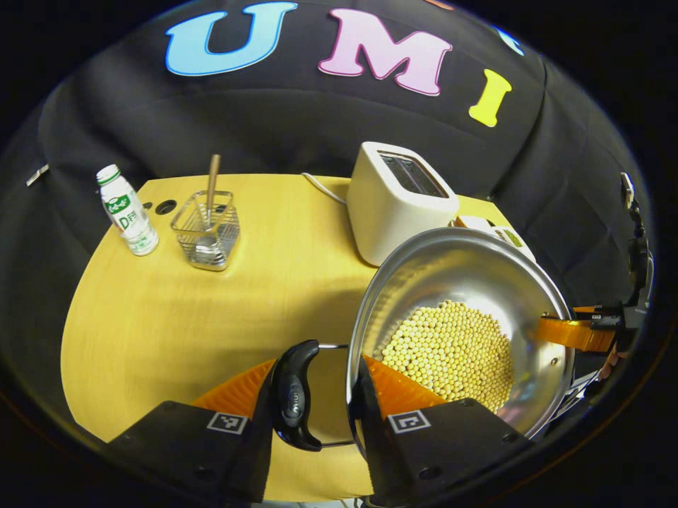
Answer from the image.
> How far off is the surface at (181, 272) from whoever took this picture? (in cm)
30.0 centimeters
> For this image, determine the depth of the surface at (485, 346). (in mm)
193 millimeters
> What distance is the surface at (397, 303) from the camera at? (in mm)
193 millimeters
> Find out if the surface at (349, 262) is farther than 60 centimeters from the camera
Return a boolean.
false
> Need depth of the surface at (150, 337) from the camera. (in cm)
21.3 centimeters
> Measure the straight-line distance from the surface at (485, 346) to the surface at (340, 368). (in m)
0.178 meters
